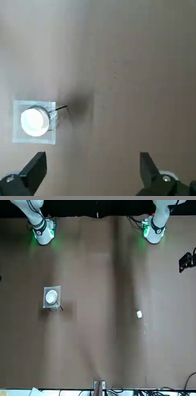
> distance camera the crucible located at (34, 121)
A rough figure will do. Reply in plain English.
Somewhere near 458 mm.
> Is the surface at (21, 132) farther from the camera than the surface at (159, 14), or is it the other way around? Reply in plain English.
The surface at (159, 14).
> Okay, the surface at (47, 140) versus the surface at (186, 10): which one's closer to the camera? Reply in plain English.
I'd say the surface at (47, 140).
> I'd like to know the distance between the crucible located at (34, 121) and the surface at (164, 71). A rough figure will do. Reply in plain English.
Around 472 mm, point to point.
